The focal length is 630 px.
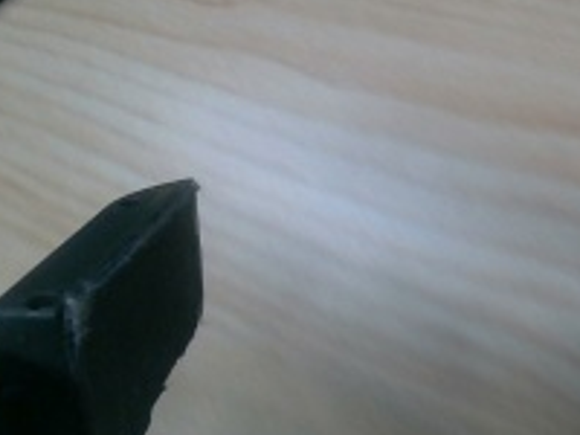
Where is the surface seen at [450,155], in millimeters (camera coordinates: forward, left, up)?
(141, -37, 14)

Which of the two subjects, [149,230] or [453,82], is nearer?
[149,230]

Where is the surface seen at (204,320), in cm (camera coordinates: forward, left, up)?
(13.7, 1.7, -2.1)

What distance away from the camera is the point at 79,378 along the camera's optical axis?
0.07 m

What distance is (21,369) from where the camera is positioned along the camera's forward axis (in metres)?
0.07

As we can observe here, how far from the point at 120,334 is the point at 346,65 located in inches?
4.18

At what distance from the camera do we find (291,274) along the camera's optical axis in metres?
0.14

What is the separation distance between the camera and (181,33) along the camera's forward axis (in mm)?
183

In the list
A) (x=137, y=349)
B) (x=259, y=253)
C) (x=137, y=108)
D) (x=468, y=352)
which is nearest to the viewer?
(x=137, y=349)

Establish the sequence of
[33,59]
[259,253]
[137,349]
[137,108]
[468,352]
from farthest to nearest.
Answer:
[33,59], [137,108], [259,253], [468,352], [137,349]

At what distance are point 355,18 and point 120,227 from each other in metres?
0.11

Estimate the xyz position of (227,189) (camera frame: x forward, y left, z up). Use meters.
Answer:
(0.152, 0.014, 0.007)

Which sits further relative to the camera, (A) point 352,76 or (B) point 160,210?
(A) point 352,76

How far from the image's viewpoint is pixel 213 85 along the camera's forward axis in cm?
17.0

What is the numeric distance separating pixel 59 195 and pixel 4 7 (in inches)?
3.21

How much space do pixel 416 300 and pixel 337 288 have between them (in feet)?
0.06

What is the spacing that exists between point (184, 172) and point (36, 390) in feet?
0.30

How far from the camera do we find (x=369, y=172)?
0.14 meters

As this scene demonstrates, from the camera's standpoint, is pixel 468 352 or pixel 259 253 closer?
pixel 468 352

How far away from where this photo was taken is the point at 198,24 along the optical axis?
183mm

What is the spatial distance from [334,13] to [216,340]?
0.09 m

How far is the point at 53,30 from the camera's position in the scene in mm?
197

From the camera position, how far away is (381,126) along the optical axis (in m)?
0.15
